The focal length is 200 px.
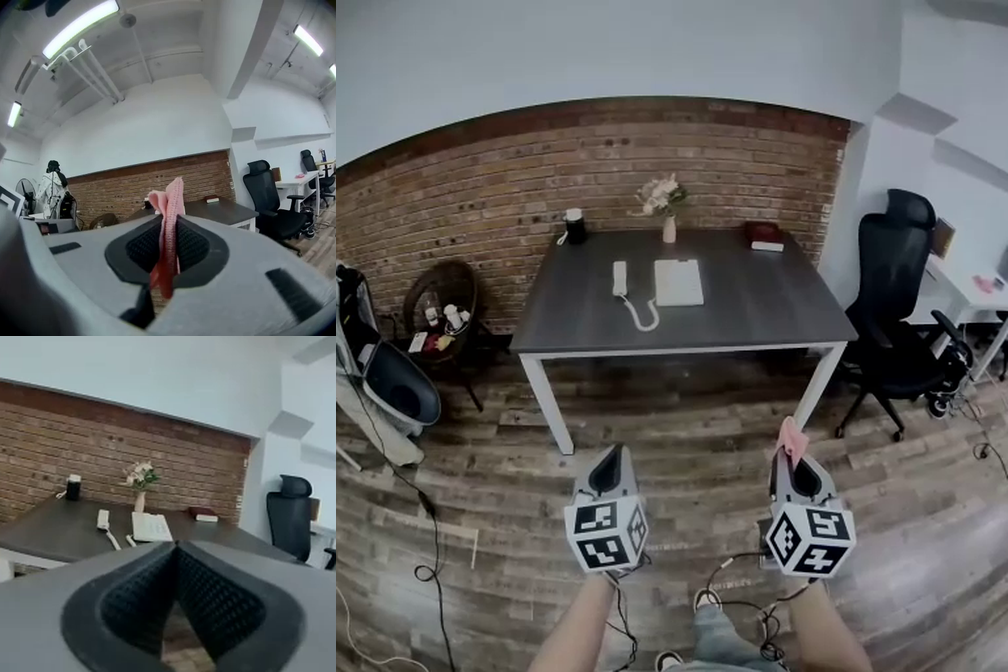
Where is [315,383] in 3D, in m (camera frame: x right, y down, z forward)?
(1.546, -1.130, 1.513)

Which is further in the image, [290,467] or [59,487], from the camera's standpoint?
[290,467]

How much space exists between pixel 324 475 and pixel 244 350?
1.61 metres

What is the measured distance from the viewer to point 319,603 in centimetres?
5.3

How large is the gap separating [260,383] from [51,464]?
1752mm

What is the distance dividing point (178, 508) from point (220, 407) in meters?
0.83

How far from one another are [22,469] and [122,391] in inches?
34.33

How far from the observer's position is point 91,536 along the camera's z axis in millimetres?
795

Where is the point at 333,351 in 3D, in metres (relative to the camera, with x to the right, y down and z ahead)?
(1.283, -1.038, 0.938)

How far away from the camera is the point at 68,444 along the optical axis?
1.24m

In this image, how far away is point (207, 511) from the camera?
4.867ft

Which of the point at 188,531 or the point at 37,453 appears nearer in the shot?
the point at 188,531

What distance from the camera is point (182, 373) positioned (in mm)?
1190

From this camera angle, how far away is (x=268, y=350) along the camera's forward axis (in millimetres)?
1323

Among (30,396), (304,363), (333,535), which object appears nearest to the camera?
(30,396)

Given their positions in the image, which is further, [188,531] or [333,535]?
[333,535]

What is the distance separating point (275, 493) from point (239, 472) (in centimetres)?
35.7

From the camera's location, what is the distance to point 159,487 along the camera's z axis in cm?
147.4

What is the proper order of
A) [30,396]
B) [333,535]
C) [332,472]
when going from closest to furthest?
1. [30,396]
2. [333,535]
3. [332,472]

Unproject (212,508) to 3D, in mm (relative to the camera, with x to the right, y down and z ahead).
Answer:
(356, 45, 1628)

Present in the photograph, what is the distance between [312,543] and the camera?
199.9 cm

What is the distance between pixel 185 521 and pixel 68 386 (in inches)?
44.62

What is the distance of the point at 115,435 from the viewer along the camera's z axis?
130.8 centimetres
